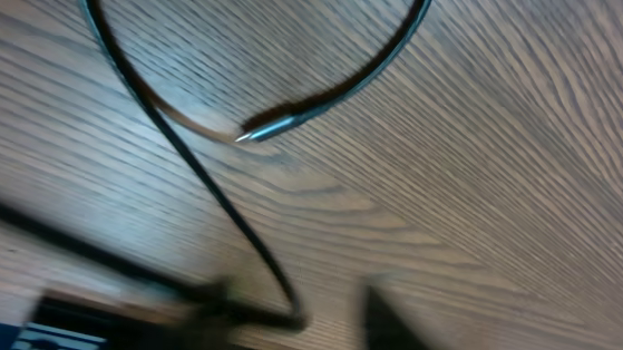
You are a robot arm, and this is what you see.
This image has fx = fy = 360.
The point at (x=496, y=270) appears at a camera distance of 0.270 meters.
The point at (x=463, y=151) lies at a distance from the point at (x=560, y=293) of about 0.203 meters.
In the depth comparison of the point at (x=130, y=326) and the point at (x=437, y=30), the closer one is the point at (x=437, y=30).
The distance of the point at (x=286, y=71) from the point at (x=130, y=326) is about 0.254 meters.
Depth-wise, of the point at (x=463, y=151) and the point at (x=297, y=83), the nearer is the point at (x=297, y=83).
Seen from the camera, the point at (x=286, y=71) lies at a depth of 0.150 meters.
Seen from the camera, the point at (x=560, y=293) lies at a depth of 0.303 meters.
